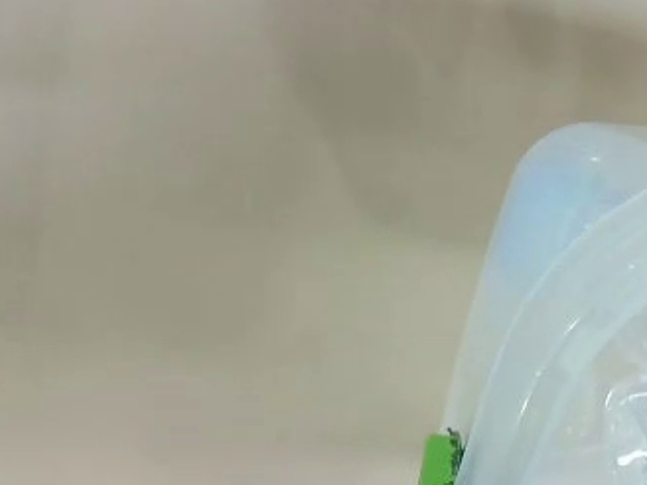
Where in the image do you see the beige desk, and how far from the camera (in mm)?
=> <188, 182>, 296 millimetres
